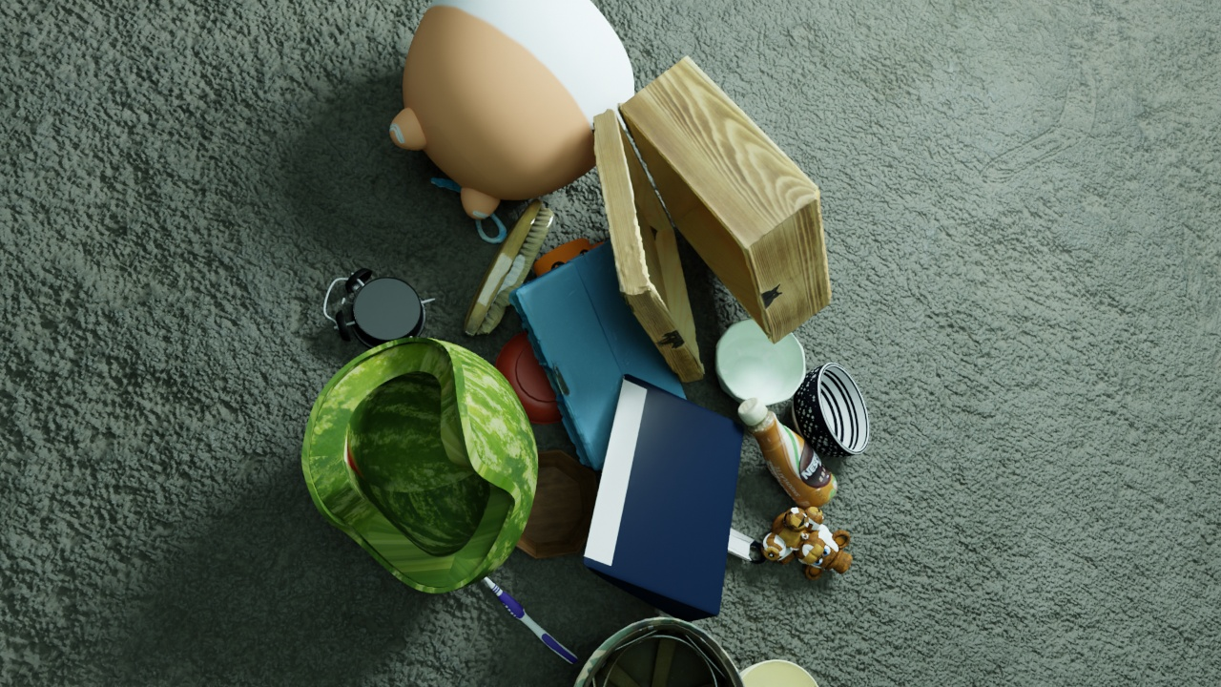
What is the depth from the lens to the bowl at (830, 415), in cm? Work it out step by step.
Edges: (832, 362), (832, 457)
Actual span across the line of sight: about 12.2 cm
Span in the image = 457 - 362 = 95 px
Focal length: about 880 px
Distance = focal length * actual span / span in the image = 880 * 12.2 / 95 = 113.0 cm
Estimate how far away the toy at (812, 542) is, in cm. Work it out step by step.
Edges: (761, 542), (850, 542)
Actual span across the line of sight: about 11.0 cm
Span in the image = 850 - 761 = 89 px
Distance = focal length * actual span / span in the image = 880 * 11.0 / 89 = 108.8 cm
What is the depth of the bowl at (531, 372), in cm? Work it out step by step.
Edges: (511, 338), (552, 423)
Actual span across the line of sight: about 11.7 cm
Span in the image = sqrt((552 - 511)^2 + (423 - 338)^2) = 94 px
Distance = focal length * actual span / span in the image = 880 * 11.7 / 94 = 109.5 cm
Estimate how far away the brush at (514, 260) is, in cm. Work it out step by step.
Edges: (545, 204), (471, 335)
Actual span across the line of sight: about 18.7 cm
Span in the image = sqrt((545 - 471)^2 + (335 - 204)^2) = 150 px
Distance = focal length * actual span / span in the image = 880 * 18.7 / 150 = 109.7 cm
